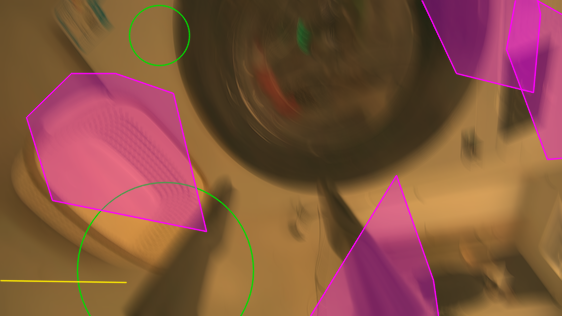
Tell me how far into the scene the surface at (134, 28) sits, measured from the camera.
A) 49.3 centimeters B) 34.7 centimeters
B)
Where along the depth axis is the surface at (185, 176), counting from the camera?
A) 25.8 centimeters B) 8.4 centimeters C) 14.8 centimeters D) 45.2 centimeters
D)
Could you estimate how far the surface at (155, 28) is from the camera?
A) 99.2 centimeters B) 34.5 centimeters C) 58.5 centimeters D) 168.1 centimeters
B)
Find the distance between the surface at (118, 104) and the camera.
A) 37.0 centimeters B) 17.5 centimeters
A)
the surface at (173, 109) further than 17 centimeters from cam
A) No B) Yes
B)
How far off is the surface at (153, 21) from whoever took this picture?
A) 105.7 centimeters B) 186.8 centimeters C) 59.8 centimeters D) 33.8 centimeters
D)
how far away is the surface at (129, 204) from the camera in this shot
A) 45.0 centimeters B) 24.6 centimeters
A)
